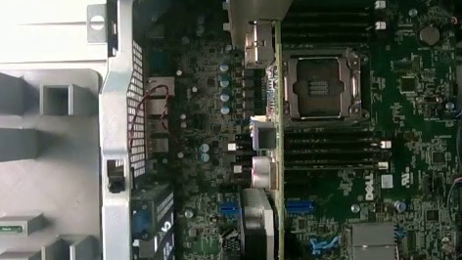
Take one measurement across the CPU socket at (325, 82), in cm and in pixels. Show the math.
True span ≈ 6.8 cm
Endpoints: (325, 51), (325, 119)
Span in pixels = 119 − 51 = 68 px
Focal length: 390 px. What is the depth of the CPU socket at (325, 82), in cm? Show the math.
Depth = focal length × true span / span in pixels = 390 × 6.8 / 68 = 39.0 cm
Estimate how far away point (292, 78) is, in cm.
37.6
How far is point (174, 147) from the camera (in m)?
0.37
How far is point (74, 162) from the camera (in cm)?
39.2
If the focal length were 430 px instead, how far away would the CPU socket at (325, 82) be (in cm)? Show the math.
Depth = focal length × true span / span in pixels = 430 × 6.8 / 68 = 43.0 cm
